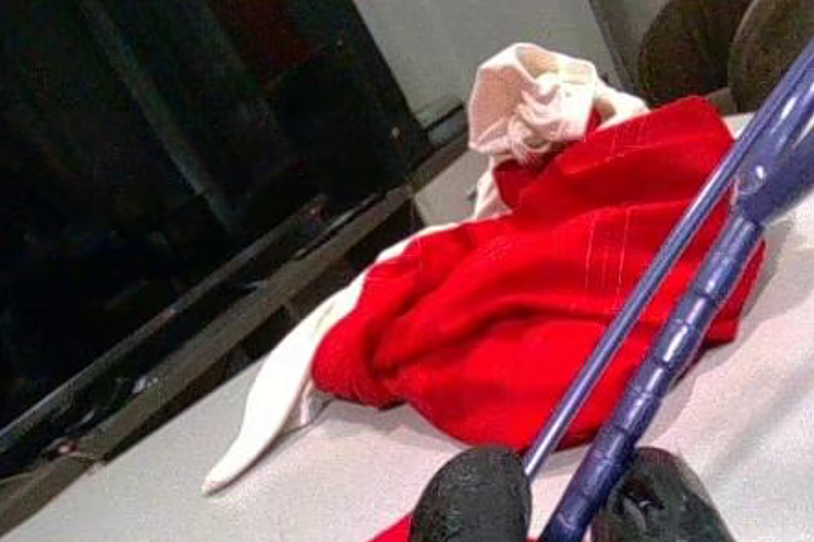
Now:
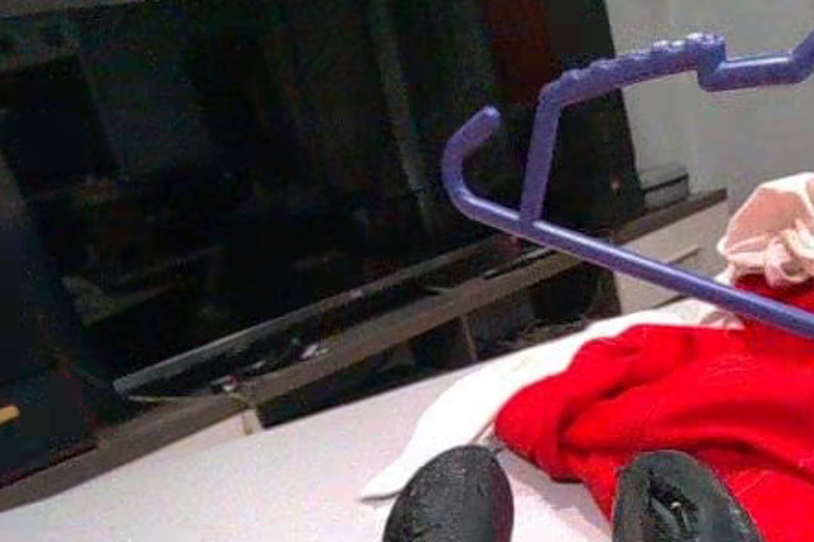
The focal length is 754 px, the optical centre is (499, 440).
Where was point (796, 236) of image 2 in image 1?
[528, 109]
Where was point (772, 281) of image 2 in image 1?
[521, 158]
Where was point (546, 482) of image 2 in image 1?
[374, 413]
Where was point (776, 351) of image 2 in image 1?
[539, 220]
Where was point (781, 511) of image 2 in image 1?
[566, 353]
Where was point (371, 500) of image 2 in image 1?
[216, 492]
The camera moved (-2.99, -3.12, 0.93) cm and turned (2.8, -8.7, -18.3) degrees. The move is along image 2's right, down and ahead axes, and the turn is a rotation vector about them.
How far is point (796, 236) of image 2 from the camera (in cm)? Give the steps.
Same point in image 1: (528, 109)
Lens distortion: small
With the camera's turn undone = (528, 109) rotated by (-2.8, 8.7, 18.3) degrees = (739, 187)
Parallax in x = 739 - 796 = -57 px
Pixels from centre = 739 - 499 = 240 px
Depth = (focal length * move right - pixels from centre * move ahead) / parallax = (754 * (-2.99) - 240 * 0.93) / (-57) = (-2254.46 - 223.2) / (-57) = -2477.66 / (-57) = 43.5 cm
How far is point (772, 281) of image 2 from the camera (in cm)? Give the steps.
Same point in image 1: (521, 158)
Lens distortion: small
With the camera's turn undone = (521, 158) rotated by (-2.8, 8.7, 18.3) degrees = (717, 232)
Parallax in x = 717 - 772 = -55 px
Pixels from centre = 717 - 499 = 218 px
Depth = (focal length * move right - pixels from centre * move ahead) / parallax = (754 * (-2.99) - 218 * 0.93) / (-55) = (-2254.46 - 202.74) / (-55) = -2457.2 / (-55) = 44.7 cm
